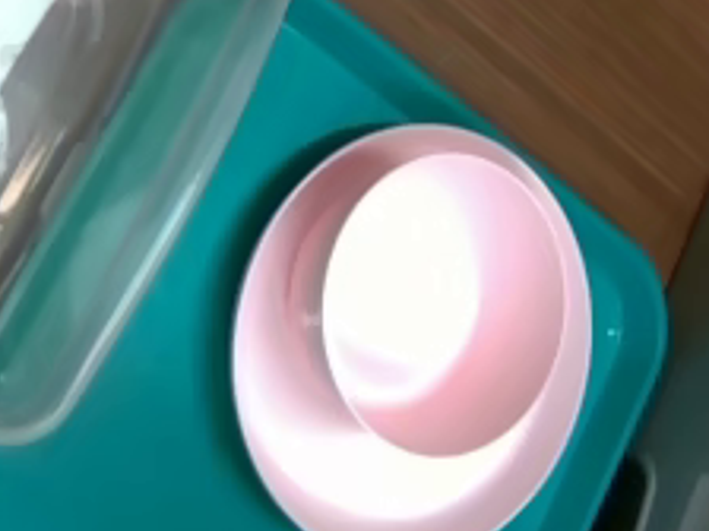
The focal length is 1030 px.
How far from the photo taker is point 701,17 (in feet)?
1.83

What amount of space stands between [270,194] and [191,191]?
0.14 m

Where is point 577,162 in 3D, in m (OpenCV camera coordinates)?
(0.106, -0.050, 0.518)

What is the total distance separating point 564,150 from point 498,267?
3.05 inches

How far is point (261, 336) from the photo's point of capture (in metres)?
0.41

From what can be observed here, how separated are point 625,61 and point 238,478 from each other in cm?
28.3

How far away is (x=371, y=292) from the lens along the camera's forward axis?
1.460 ft

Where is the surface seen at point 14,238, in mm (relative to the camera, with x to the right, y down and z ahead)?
(-123, -10, 358)

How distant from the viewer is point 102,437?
386 millimetres

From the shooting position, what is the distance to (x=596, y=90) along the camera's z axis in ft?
1.71

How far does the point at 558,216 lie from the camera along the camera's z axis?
47.3cm

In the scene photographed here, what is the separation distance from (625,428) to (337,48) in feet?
0.78

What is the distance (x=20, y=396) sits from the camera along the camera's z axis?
0.943 feet

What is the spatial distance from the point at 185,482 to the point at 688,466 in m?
0.24

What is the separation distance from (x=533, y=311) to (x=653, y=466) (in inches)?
4.17

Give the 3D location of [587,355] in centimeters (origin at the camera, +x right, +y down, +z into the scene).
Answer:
(10.6, 4.2, 49.8)

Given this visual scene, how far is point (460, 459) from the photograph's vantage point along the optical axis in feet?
1.57

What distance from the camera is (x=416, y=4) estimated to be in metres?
0.46
